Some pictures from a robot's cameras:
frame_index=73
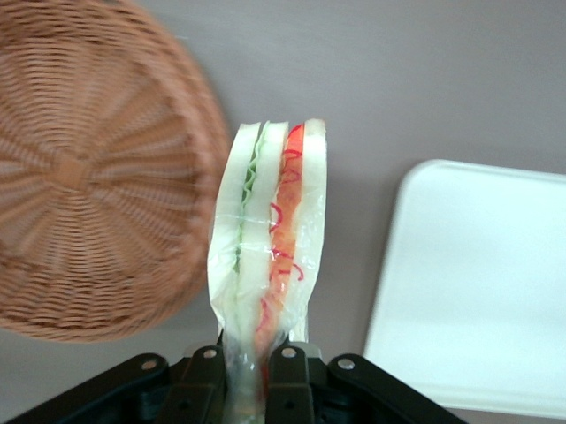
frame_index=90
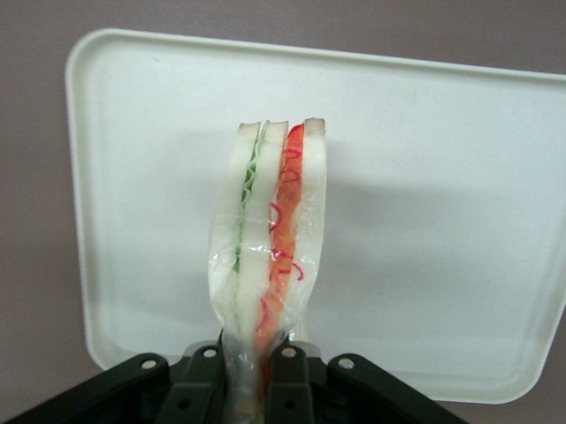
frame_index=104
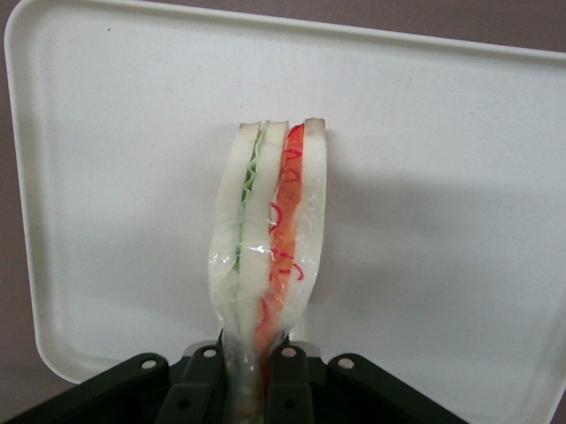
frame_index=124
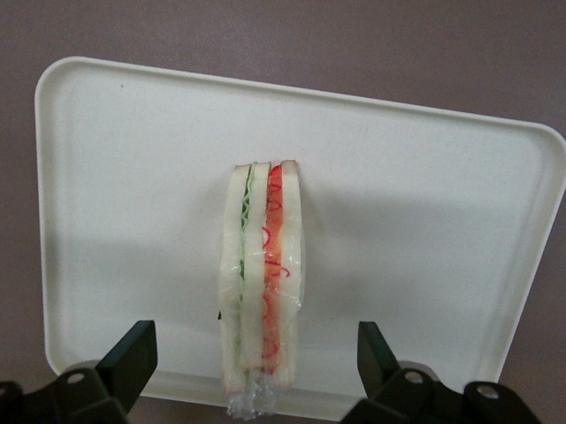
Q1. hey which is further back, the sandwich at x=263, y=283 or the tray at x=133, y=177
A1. The tray.

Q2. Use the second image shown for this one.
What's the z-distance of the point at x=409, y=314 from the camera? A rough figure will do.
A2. 0.28 meters.

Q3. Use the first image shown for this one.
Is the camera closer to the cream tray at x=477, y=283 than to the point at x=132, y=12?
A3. Nope.

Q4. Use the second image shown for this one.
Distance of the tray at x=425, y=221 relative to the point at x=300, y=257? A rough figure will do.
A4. 0.16 meters.

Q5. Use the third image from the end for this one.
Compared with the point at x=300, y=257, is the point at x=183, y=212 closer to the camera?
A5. Nope.

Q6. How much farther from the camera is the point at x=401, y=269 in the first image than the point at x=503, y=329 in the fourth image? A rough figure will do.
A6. 0.06 meters.

